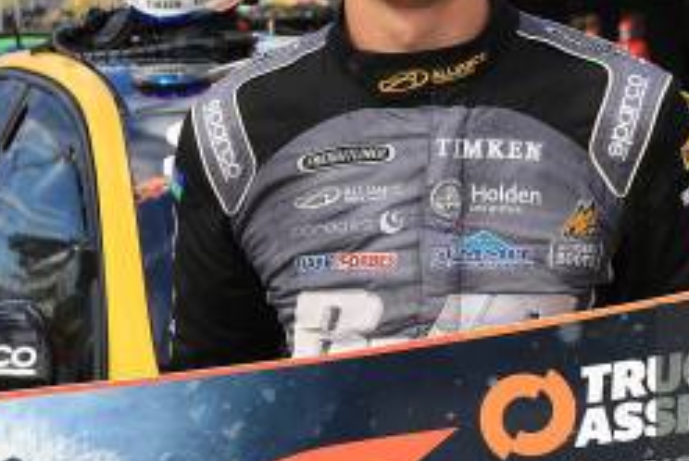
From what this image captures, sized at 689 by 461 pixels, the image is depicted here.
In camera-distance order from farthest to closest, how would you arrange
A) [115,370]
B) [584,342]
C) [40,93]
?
[40,93] > [115,370] > [584,342]

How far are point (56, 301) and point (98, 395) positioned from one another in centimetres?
82

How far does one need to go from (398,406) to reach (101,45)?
245 cm

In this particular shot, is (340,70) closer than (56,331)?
Yes

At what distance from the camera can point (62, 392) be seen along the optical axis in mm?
1775

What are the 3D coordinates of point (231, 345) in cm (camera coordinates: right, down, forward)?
(-15, 15, 184)

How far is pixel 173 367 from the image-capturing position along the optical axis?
189 cm

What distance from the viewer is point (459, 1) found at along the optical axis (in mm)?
1708

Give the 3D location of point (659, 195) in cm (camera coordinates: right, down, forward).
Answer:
(39, -4, 168)

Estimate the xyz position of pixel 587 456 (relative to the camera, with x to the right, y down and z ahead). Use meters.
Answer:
(0.30, 0.28, 1.68)

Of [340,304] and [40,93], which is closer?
[340,304]

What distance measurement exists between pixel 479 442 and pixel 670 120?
47cm

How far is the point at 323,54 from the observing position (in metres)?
1.78

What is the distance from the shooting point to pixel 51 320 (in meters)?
2.55

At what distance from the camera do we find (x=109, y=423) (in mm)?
1759

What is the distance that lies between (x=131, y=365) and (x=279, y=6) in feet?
31.0

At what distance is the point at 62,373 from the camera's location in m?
2.37

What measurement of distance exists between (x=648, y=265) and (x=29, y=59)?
2056mm

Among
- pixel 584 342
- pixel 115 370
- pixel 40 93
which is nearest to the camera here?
pixel 584 342

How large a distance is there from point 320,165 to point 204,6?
8.15 ft

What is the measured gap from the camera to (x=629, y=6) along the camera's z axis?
85.0 ft

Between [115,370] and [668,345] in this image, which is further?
[115,370]

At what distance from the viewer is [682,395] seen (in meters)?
1.68
